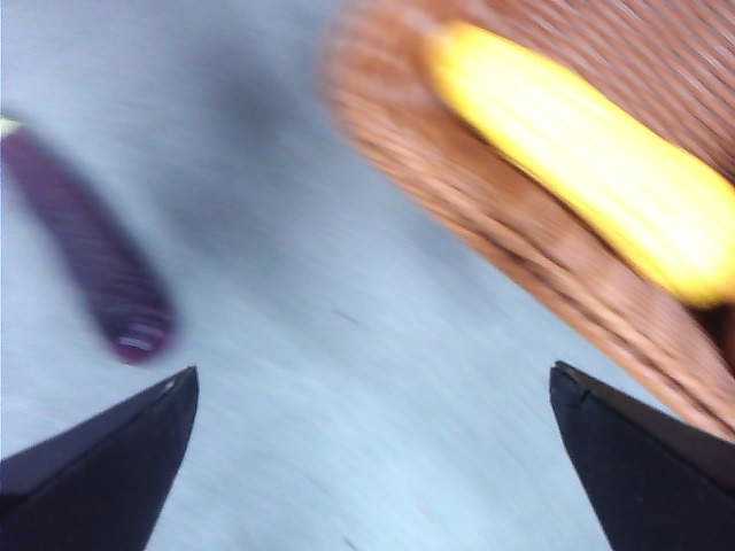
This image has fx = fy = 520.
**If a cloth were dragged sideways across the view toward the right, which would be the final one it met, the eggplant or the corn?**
the corn

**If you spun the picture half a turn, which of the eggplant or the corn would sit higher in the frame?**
the eggplant

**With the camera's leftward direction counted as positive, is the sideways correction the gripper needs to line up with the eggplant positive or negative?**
positive

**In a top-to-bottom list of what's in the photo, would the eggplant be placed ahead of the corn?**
no

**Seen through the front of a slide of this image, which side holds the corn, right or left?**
right

